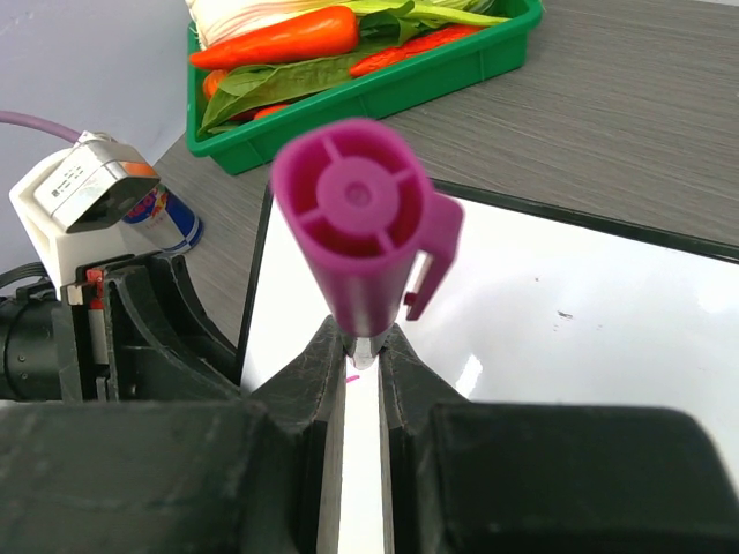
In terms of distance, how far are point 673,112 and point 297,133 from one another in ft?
1.141

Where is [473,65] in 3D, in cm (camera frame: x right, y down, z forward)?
(10.1, -20.7, 44.1)

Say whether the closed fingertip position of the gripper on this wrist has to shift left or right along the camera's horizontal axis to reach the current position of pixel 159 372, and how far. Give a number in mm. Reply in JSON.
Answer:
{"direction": "left", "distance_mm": 101}

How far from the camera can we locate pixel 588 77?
43.1 centimetres

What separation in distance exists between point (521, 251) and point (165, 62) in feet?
1.902

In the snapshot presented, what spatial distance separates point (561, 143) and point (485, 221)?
0.267 metres

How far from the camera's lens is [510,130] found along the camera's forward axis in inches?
16.92

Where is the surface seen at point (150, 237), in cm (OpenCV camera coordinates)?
(-21.9, -3.9, 44.6)

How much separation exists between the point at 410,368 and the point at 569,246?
0.354ft

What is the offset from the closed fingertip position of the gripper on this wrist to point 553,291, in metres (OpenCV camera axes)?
(0.076, -0.012, 0.031)

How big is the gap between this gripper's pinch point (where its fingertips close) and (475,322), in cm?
6.8

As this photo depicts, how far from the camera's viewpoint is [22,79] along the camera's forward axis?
1.577 ft

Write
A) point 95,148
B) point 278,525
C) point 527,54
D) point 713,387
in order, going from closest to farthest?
1. point 278,525
2. point 713,387
3. point 95,148
4. point 527,54

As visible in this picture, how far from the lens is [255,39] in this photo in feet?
1.451

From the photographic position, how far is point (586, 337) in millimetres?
175

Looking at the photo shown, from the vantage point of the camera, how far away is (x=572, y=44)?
456mm

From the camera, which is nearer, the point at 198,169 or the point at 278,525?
the point at 278,525

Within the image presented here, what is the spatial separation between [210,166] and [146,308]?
35.0 cm

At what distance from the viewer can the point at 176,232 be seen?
451mm

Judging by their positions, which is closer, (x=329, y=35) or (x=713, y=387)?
(x=713, y=387)

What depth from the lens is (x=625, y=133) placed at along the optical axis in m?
0.394

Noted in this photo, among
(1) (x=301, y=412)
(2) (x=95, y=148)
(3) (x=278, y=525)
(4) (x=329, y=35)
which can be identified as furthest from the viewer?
(4) (x=329, y=35)

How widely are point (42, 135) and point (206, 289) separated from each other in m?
0.283

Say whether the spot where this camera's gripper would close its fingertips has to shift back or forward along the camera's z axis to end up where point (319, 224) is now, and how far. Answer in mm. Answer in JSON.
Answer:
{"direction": "back", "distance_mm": 101}

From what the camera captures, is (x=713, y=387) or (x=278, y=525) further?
(x=713, y=387)

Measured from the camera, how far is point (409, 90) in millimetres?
451

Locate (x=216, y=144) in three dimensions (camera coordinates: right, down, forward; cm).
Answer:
(-15.4, -13.2, 45.0)
